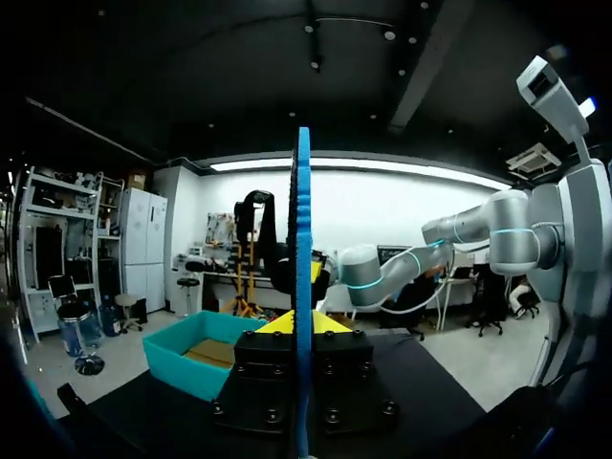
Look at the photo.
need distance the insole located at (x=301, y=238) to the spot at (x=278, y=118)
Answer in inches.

About 138.0 inches, straight-line.

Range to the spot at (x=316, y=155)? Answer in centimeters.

Its depth is about 289.6 centimeters.

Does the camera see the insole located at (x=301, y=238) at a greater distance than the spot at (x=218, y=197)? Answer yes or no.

No.

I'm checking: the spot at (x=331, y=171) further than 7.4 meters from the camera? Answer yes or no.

No.

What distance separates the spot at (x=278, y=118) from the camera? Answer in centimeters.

It's about 296.4 centimeters away.

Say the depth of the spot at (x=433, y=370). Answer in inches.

About 18.9 inches from the camera.

